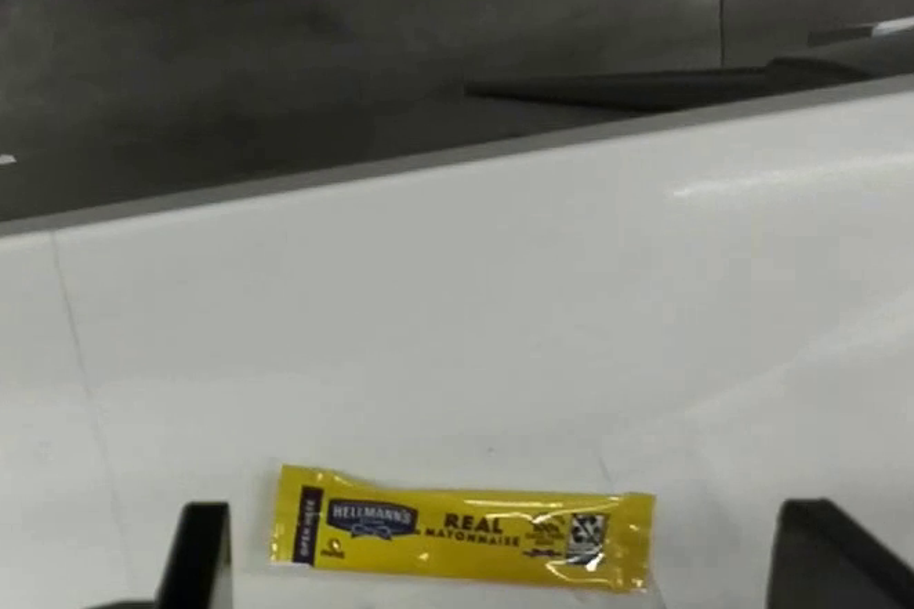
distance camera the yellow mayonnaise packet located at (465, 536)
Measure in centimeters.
About 28.8 cm
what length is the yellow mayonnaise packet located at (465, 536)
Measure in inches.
About 4.4 in
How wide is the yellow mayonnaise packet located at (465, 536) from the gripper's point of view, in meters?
About 0.026 m
